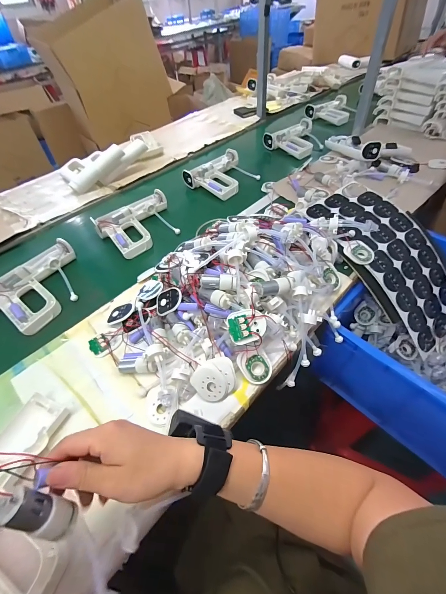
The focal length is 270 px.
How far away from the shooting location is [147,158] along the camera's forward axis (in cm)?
103.2

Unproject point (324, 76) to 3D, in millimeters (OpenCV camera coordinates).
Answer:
(537, -1162, 1438)

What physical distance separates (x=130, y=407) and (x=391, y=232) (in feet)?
2.055

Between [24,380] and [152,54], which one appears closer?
[24,380]

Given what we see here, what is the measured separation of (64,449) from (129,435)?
0.053 metres

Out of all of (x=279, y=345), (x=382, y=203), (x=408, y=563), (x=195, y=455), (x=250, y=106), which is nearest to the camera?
(x=408, y=563)

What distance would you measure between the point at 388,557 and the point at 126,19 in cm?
230.7

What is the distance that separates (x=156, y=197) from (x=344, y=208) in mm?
513

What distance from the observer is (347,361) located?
56.4 centimetres

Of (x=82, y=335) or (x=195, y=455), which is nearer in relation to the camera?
(x=195, y=455)

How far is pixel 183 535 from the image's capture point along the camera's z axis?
0.443 m

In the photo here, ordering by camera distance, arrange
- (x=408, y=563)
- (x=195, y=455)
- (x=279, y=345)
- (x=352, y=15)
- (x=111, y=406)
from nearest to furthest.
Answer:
(x=408, y=563)
(x=195, y=455)
(x=111, y=406)
(x=279, y=345)
(x=352, y=15)

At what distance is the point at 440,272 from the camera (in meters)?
0.602

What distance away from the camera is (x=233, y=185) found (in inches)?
32.81

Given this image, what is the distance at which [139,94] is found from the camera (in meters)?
1.801

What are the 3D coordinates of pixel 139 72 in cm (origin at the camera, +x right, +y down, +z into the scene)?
(-52.7, -142.3, 172.8)

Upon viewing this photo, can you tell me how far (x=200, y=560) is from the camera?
41.7 centimetres

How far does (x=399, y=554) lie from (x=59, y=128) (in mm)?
2525

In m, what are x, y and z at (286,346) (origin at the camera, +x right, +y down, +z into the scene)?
(0.107, 0.084, 0.461)

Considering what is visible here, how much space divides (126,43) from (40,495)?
2.197 m

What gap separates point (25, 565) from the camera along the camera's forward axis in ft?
1.057

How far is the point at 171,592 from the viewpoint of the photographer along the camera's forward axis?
0.405 m

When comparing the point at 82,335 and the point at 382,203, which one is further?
the point at 382,203
